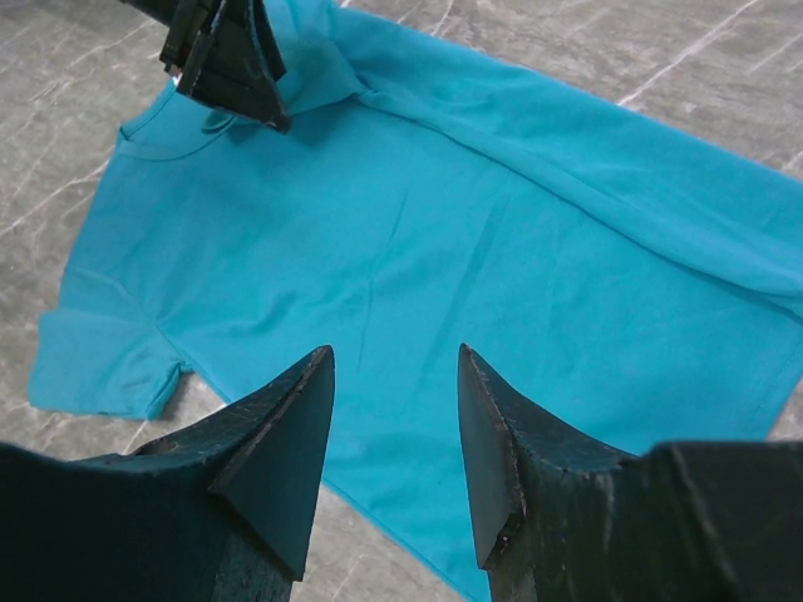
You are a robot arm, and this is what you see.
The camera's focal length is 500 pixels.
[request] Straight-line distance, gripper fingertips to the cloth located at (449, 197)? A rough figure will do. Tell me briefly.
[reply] My estimate: 26 cm.
